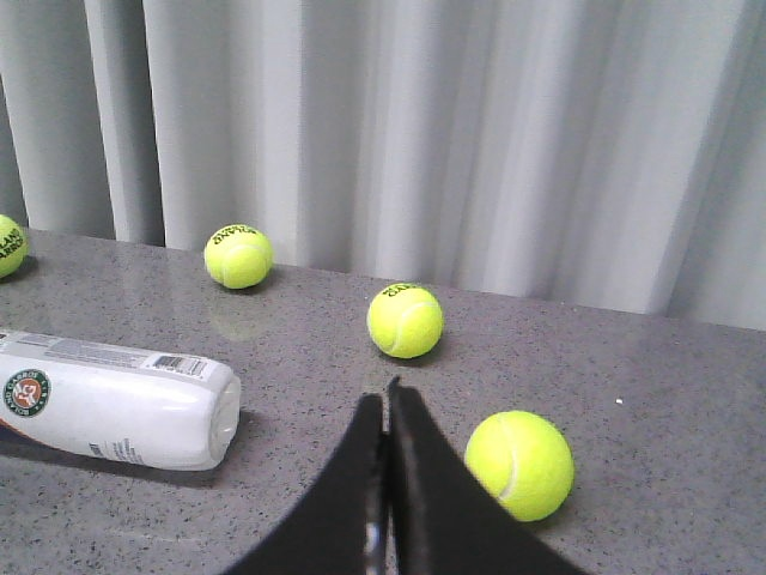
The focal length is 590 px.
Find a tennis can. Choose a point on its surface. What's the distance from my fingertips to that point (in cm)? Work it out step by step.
Where the fingertips would meet: at (394, 435), depth ≈ 11.7 cm
Tennis can: at (114, 409), depth ≈ 36.2 cm
Ahead = object depth - fingertip depth = 36.2 - 11.7 = 24.5 cm
Right of the fingertips ≈ -16.4 cm
Down from the fingertips ≈ 5.0 cm
Distance = √(ahead² + right² + down²) = √(24.5² + (-16.4)² + 5.0²) = 29.9 cm
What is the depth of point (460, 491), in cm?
7.8
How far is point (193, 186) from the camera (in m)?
0.675
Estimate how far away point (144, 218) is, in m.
0.708
